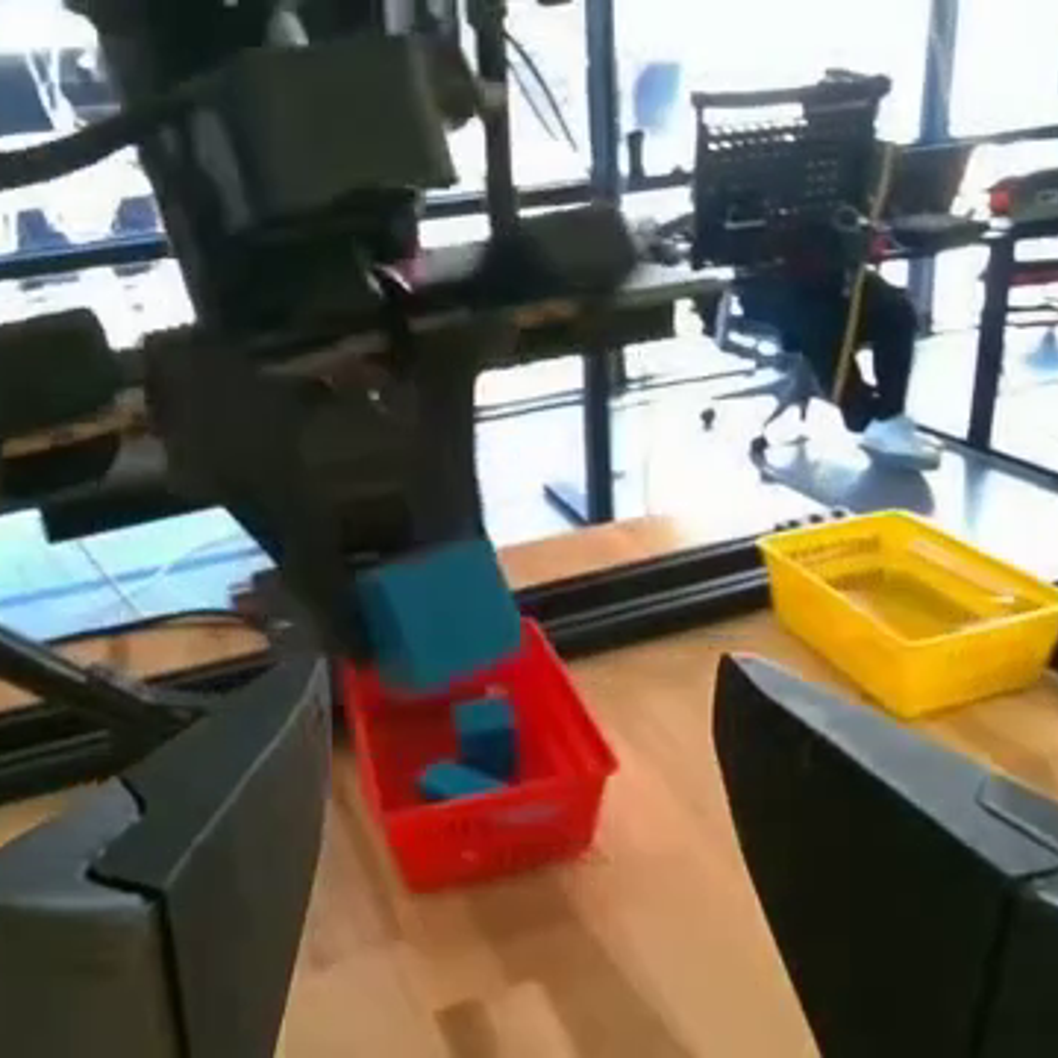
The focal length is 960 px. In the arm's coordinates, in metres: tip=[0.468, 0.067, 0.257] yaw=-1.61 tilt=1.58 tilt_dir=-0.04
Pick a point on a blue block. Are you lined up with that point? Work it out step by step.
Blue block: at (436, 598)
Going straight down, the gripper lands: below the image
Gap right in the image ≈ -0.018 m
Gap up in the image ≈ 0.138 m
Image right, in the arm's axes = (cos(yaw), sin(yaw)) = (cos(-1.61), sin(-1.61)) = (-0.039, -0.999)
Image up, in the arm's axes = (-sin(yaw), cos(yaw)) = (0.999, -0.039)
Move = gap right × image right + gap up × image up = -0.018 × (-0.039, -0.999) + 0.138 × (0.999, -0.039) = (0.139, 0.013) m
Goal = tip + move = (0.468, 0.067) + (0.139, 0.013) = (0.607, 0.080) m
Length of the move = √(0.139² + 0.013²) = 0.140 m
Lined up (within 0.02 m)? 0.140 ≥ 0.02, so no
